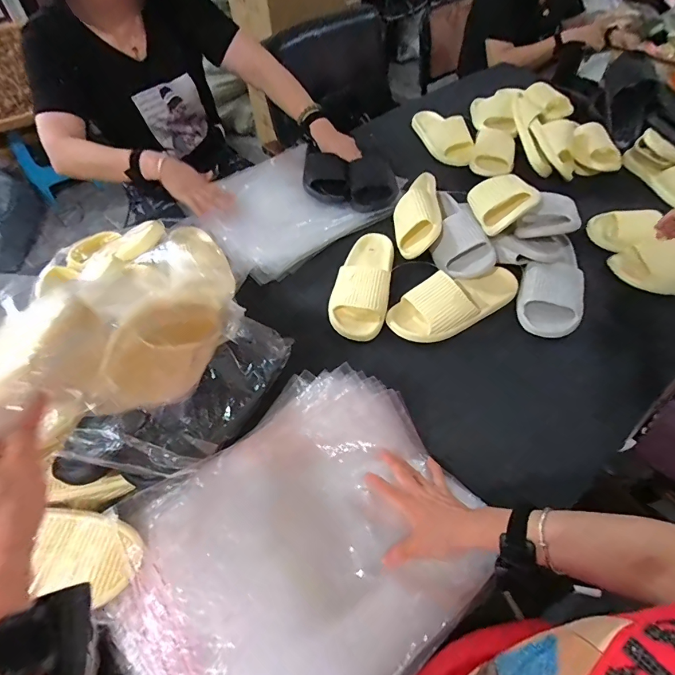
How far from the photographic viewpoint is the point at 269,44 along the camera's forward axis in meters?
1.366

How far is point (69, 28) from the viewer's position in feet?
2.922

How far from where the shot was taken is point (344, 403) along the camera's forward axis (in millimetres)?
572

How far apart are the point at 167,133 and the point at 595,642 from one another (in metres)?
1.278

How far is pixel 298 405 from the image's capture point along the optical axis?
1.911 feet

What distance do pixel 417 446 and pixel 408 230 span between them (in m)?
0.451

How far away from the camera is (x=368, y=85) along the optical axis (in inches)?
58.19

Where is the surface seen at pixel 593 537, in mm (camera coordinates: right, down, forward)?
(241, 187, 385)

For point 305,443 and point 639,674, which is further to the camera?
point 305,443

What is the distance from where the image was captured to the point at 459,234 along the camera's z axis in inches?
31.35

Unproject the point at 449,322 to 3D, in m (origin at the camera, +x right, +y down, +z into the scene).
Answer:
(0.200, -0.027, 0.733)

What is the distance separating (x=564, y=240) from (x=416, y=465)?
0.585 meters

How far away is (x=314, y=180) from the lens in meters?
0.966

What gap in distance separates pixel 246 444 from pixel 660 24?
231.3 centimetres

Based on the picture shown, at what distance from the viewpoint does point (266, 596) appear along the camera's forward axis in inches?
18.86

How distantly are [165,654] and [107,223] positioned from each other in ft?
7.378

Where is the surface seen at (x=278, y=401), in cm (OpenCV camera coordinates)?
(-8.8, 9.6, 61.1)

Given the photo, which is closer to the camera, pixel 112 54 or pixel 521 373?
pixel 521 373

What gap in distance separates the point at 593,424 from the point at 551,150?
0.665 m

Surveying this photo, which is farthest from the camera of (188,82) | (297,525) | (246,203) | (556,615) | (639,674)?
(188,82)

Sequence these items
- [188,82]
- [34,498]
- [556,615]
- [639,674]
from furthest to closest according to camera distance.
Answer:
[188,82] → [556,615] → [34,498] → [639,674]

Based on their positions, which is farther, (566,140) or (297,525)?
(566,140)

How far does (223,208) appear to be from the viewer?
92.8 cm
